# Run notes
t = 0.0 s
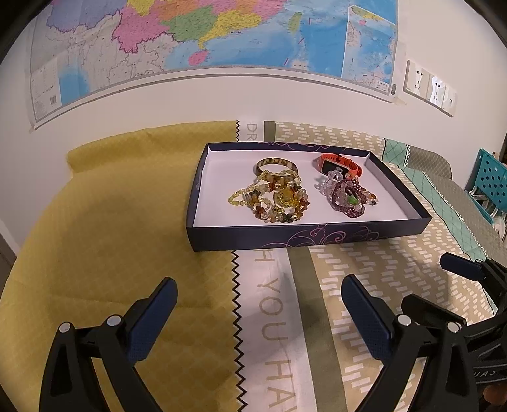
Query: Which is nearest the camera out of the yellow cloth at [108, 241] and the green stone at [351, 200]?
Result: yellow cloth
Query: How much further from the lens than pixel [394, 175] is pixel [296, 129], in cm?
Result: 10.4
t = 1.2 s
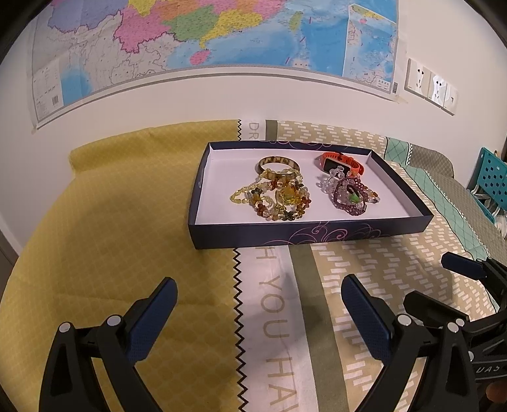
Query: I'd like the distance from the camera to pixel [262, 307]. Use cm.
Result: 14.1
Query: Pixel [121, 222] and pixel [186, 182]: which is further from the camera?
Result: pixel [186, 182]
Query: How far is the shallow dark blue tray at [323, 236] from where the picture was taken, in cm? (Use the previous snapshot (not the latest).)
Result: 18.4
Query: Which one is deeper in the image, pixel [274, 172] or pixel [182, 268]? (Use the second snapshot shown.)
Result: pixel [274, 172]
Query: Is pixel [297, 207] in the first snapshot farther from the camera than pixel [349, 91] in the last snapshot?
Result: no
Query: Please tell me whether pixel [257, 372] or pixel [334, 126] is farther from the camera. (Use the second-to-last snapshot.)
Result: pixel [334, 126]
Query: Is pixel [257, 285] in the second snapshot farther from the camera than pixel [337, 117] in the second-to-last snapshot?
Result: no
